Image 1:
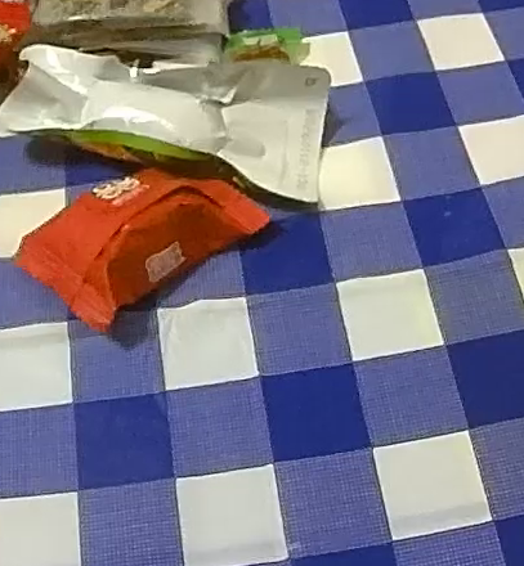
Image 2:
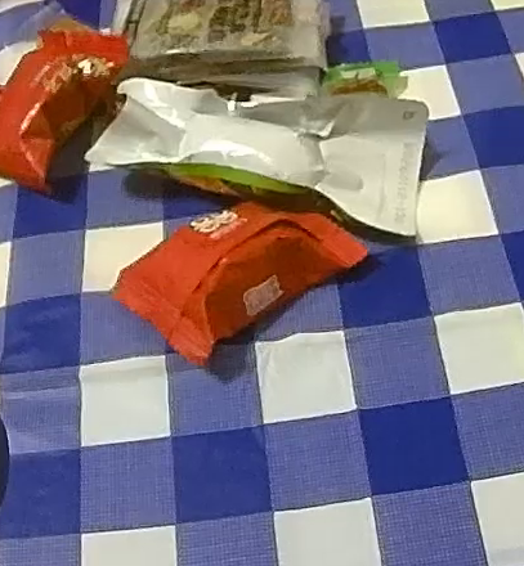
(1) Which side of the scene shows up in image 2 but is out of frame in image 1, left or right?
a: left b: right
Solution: a: left
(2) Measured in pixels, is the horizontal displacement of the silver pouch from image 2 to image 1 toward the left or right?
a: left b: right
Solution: a: left
